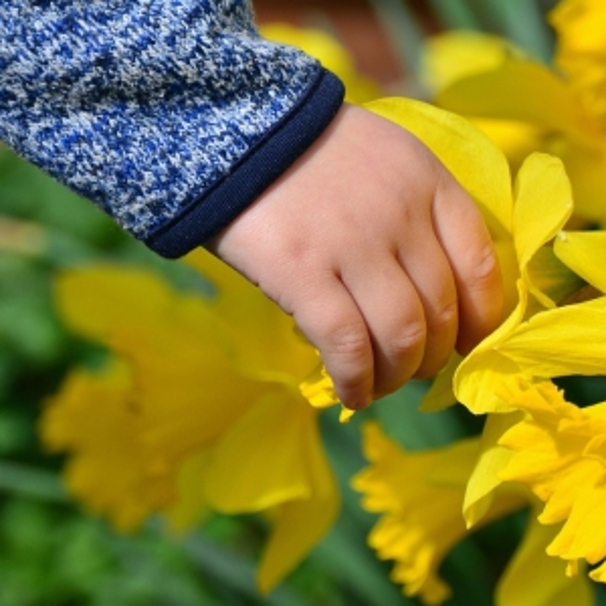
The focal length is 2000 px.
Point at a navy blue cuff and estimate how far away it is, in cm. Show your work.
Position in the image: (253, 170)
Edges: (162, 255), (342, 85)
Size in pixels = sqrt((342 - 162)**2 + (255 - 85)**2) = 248 px
True size ~ 7.3 cm
Distance from the camera = focal length * true size / size in pixels = 2000 * 7.3 / 248 = 58.9 cm
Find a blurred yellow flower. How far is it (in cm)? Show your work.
Position in the image: (213, 398)
Edges: (116, 269), (318, 540)
Size in pixels = sqrt((318 - 116)**2 + (540 - 269)**2) = 338 px
True size ~ 12.8 cm
Distance from the camera = focal length * true size / size in pixels = 2000 * 12.8 / 338 = 75.7 cm
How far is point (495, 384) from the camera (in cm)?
59.4
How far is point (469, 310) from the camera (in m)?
0.613
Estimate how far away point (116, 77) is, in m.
0.580
